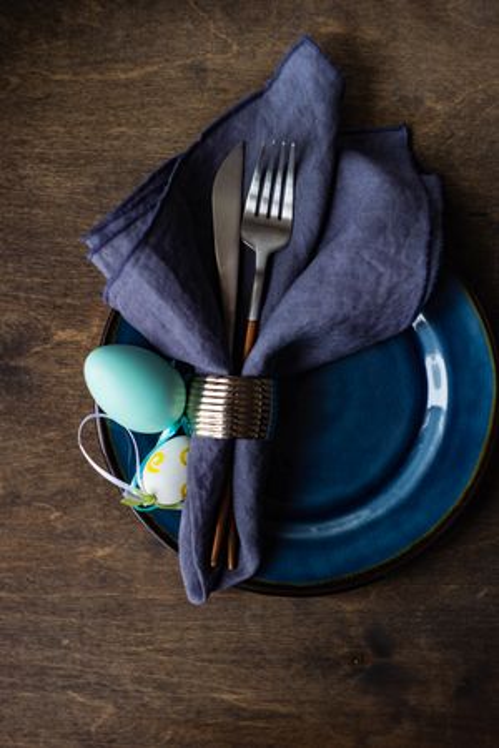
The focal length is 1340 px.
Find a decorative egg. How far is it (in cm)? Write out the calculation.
Pixel: (135, 388)
Edge pixels: (88, 356), (180, 416)
Size in pixels = √((180 − 88)² + (416 − 356)²) = 110 px
Real size ≈ 5.3 cm
Distance = focal length × real size ÷ size in pixels = 1340 × 5.3 ÷ 110 = 64.6 cm
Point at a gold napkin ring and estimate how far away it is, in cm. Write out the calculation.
Pixel: (232, 406)
Edge pixels: (187, 404), (275, 409)
Size in pixels = √((275 − 187)² + (409 − 404)²) = 88 px
Real size ≈ 4.3 cm
Distance = focal length × real size ÷ size in pixels = 1340 × 4.3 ÷ 88 = 65.5 cm
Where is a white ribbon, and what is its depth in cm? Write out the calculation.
Pixel: (105, 472)
Edge pixels: (85, 416), (145, 502)
Size in pixels = √((145 − 85)² + (502 − 416)²) = 105 px
Real size ≈ 5.2 cm
Distance = focal length × real size ÷ size in pixels = 1340 × 5.2 ÷ 105 = 66.4 cm
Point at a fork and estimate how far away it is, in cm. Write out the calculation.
Pixel: (261, 241)
Edge pixels: (215, 564), (275, 142)
Size in pixels = √((275 − 215)² + (564 − 142)²) = 426 px
Real size ≈ 21.5 cm
Distance = focal length × real size ÷ size in pixels = 1340 × 21.5 ÷ 426 = 67.6 cm
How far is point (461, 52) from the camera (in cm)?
70.9
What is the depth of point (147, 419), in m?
0.652
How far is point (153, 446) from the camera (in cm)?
68.1
